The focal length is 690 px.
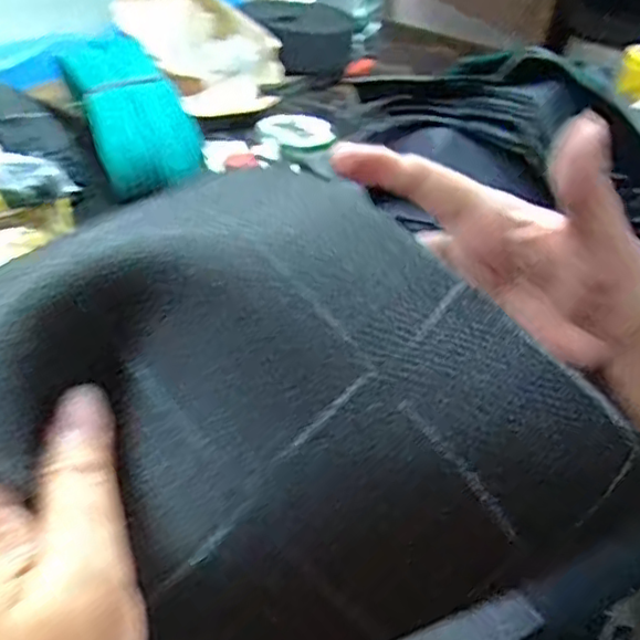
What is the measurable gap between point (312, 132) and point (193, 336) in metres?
0.761

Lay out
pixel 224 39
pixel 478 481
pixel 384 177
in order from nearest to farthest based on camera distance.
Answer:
pixel 478 481 → pixel 384 177 → pixel 224 39

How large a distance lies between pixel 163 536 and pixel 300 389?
0.066 metres

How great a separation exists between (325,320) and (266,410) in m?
0.041

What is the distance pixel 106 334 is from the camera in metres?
0.228

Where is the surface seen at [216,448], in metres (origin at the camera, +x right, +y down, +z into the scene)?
(-0.035, 0.043, 0.230)

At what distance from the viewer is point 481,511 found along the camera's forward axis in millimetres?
259

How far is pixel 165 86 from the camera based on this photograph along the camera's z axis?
0.897 meters

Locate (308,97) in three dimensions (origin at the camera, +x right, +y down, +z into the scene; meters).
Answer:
(-0.019, -0.386, 1.199)

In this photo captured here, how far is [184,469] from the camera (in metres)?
0.225

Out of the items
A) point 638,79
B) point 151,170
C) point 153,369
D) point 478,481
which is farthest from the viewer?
point 638,79

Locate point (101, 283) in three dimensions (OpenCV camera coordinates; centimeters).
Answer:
(-7.2, -1.2, 22.7)

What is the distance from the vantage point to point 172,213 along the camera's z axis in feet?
0.845

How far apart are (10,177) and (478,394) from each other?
50.4 centimetres

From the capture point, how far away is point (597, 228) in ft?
0.918

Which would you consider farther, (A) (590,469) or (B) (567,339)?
(B) (567,339)

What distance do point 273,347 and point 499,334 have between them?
9.8 centimetres

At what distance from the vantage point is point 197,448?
0.228 metres

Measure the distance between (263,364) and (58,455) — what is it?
0.073 metres

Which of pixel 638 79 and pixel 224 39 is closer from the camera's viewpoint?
pixel 224 39

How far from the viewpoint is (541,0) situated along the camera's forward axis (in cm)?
203.9

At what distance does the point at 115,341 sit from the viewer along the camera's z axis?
9.01 inches

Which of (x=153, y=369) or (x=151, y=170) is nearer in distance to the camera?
(x=153, y=369)
